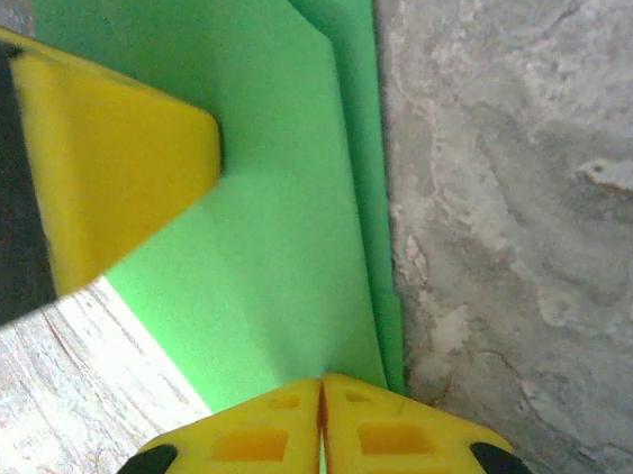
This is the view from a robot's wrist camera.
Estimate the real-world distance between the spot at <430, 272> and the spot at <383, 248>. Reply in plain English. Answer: The actual distance between the spot at <430, 272> and the spot at <383, 248> is close to 0.3 in.
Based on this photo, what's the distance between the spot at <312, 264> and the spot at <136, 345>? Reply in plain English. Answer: The distance of the spot at <312, 264> from the spot at <136, 345> is about 3.1 in.
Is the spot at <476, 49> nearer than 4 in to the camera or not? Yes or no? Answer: yes
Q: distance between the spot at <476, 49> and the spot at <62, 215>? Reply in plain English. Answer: The spot at <476, 49> and the spot at <62, 215> sit about 2.5 in from each other.
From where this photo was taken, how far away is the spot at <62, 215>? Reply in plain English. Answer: The camera depth at the spot at <62, 215> is 2.4 in.
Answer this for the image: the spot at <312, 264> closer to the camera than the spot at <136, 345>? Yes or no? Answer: yes
